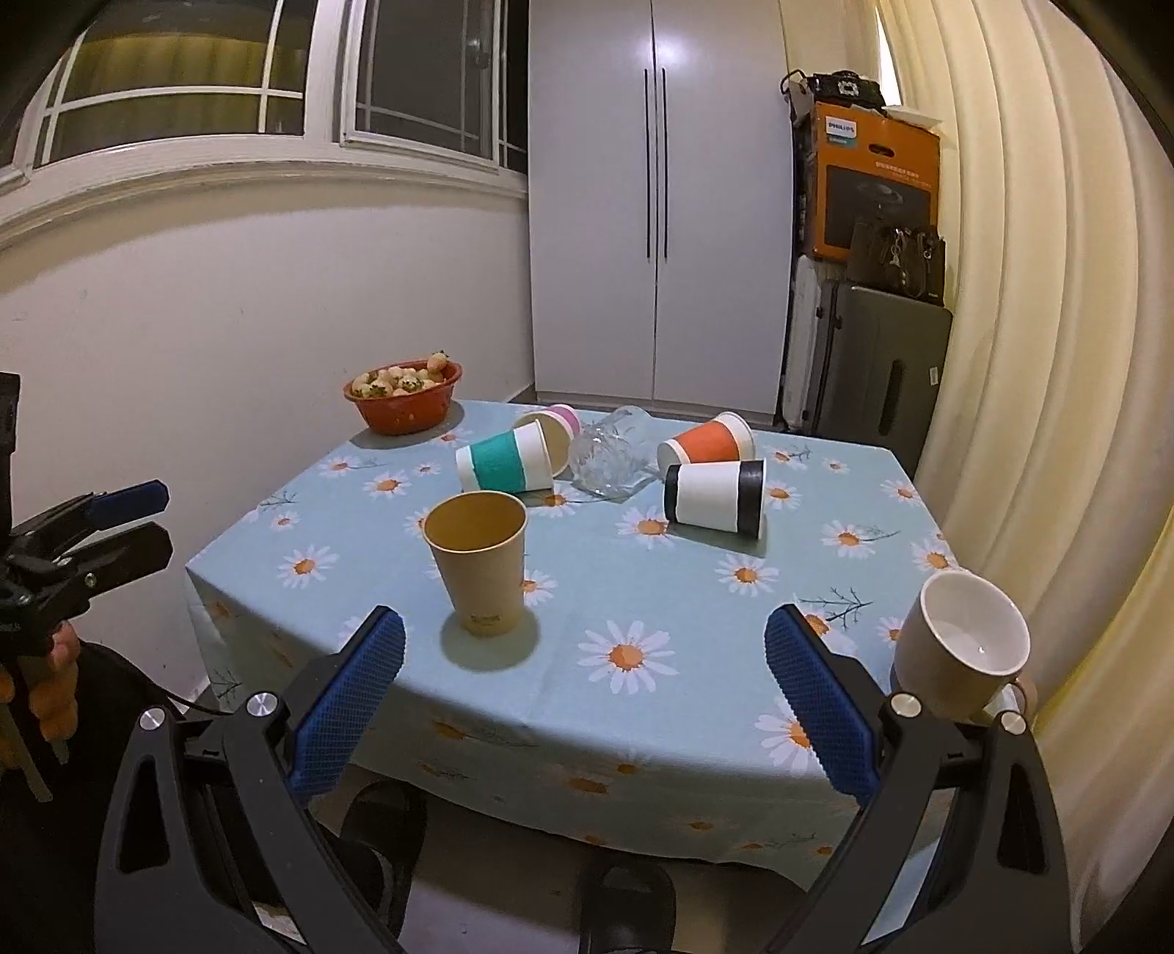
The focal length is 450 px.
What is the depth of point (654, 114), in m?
1.196
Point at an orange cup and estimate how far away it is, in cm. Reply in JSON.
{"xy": [709, 441], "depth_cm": 45.5}
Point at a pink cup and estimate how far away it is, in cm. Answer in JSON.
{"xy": [555, 424], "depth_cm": 47.7}
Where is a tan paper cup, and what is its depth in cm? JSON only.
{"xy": [481, 562], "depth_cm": 26.4}
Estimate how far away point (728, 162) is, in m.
1.229
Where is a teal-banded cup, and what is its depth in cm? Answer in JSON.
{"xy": [507, 461], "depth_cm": 43.7}
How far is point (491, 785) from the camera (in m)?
0.317
